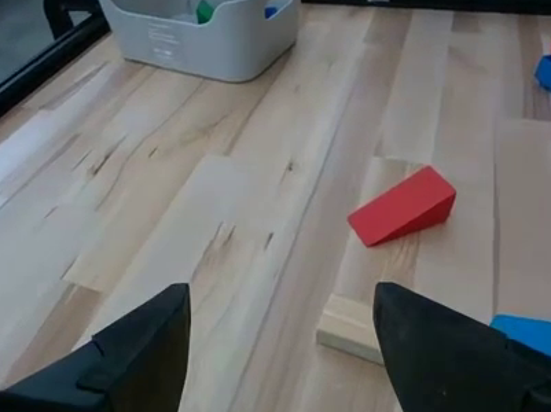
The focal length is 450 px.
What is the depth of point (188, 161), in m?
0.365
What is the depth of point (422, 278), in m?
0.266
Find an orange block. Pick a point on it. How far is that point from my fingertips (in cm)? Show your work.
Where the fingertips would meet: at (281, 305), depth ≈ 11.0 cm
Orange block: at (411, 208), depth ≈ 28.5 cm
Ahead = object depth − fingertip depth = 28.5 − 11.0 = 17.5 cm
Right of the fingertips ≈ 9.9 cm
Down from the fingertips ≈ -3.2 cm
Straight-line distance = √(ahead² + right² + down²) = √(17.5² + 9.9² + (-3.2)²) = 20.4 cm
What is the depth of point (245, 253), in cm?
29.2
